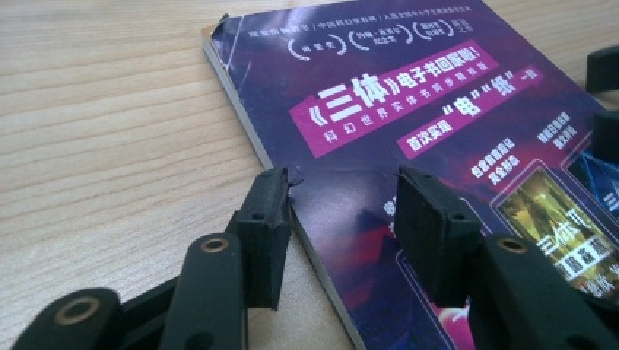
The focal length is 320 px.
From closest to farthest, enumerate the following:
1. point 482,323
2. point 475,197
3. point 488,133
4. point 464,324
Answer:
point 482,323 < point 464,324 < point 475,197 < point 488,133

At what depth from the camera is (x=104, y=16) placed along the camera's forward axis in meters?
0.151

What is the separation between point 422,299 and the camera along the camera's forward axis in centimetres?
8.8

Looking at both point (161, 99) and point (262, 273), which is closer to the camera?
point (262, 273)

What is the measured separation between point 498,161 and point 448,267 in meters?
0.088

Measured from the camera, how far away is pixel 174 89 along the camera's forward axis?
5.39 inches

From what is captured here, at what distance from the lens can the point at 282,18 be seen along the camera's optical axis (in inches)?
5.90

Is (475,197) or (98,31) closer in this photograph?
(475,197)

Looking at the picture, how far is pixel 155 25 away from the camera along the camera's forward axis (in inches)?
6.09

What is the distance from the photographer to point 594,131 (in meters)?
0.142

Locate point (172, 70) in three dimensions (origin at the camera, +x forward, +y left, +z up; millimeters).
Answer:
(142, 62, 47)

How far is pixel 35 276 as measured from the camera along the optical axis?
0.094 metres

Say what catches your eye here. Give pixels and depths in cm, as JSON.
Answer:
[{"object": "book", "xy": [408, 94], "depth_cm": 14.7}]

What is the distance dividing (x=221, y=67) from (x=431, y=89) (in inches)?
3.85

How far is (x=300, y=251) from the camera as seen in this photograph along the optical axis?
9.9 cm

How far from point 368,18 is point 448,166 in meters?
0.094

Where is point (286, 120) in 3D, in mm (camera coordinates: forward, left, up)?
(108, 8, 19)
